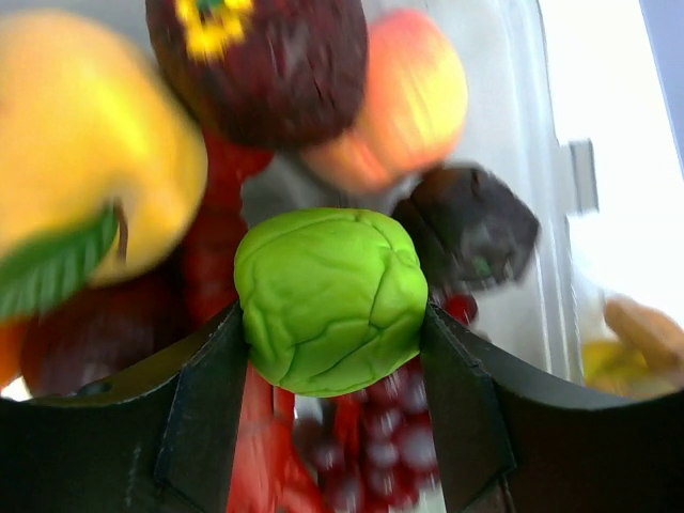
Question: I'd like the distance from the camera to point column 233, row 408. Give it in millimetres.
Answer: Around 119 mm

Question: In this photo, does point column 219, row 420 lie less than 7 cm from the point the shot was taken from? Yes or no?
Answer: No

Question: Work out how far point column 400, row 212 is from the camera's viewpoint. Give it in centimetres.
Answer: Around 17.9 cm

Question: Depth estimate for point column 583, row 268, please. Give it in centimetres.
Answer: Around 33.6 cm

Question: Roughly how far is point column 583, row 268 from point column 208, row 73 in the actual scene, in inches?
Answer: Around 12.9 in

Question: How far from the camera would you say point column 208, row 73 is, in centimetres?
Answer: Around 11.0 cm

